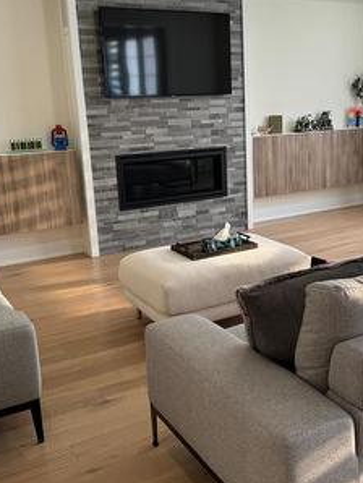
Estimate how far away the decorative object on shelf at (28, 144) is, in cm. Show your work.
Edge pixels: (9, 147), (42, 144)
Real size ≈ 29.2 cm
Size in pixels = √((42 − 9)² + (147 − 144)²) = 33 px
Focal length ≈ 540 px
Distance from the camera = focal length × real size / size in pixels = 540 × 29.2 / 33 = 477.8 cm
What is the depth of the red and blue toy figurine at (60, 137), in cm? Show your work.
Edge pixels: (59, 124), (59, 151)
Real size ≈ 23.8 cm
Size in pixels = 151 − 124 = 27 px
Distance from the camera = focal length × real size / size in pixels = 540 × 23.8 / 27 = 476.0 cm
